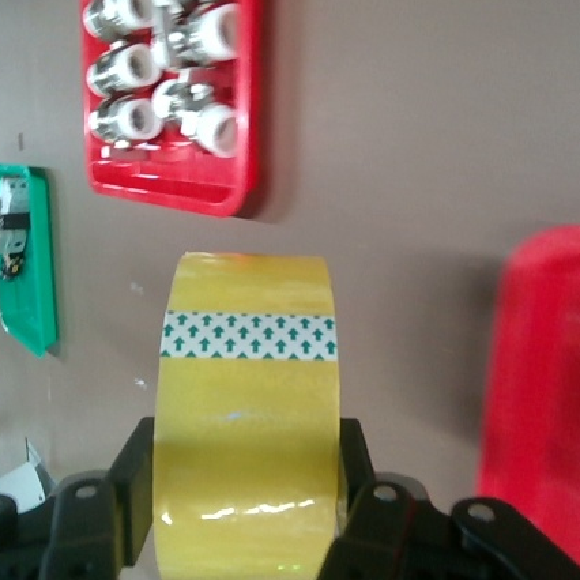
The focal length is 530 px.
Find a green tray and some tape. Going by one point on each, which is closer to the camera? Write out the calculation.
Green tray: pixel (26, 297), depth ≈ 103.9 cm
Tape: pixel (247, 424), depth ≈ 13.0 cm
Comparison: 13.0 < 103.9
Answer: tape
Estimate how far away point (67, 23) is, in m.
0.746
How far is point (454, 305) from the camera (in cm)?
33.5
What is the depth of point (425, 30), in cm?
32.9
